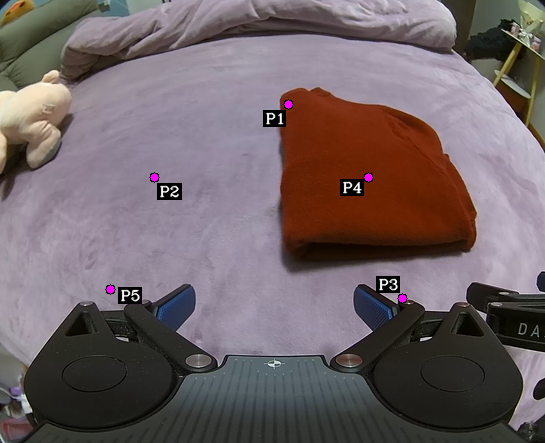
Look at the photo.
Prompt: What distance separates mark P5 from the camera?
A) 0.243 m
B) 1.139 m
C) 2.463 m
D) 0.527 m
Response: A

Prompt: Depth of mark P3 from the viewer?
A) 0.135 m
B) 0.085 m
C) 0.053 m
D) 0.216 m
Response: D

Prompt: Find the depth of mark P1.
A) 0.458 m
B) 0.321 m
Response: B

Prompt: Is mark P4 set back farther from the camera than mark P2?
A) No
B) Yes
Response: A

